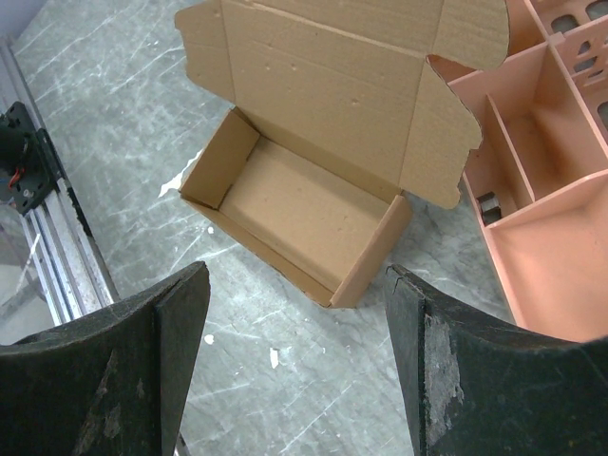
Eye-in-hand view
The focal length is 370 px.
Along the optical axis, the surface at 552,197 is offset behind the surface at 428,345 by 10.3 centimetres.
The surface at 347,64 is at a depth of 22.6 centimetres.
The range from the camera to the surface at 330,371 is 30.0 centimetres.
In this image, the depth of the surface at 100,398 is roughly 7.3 centimetres.
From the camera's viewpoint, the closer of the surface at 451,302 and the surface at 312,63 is the surface at 451,302.
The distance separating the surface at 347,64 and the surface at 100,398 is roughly 21.2 centimetres.
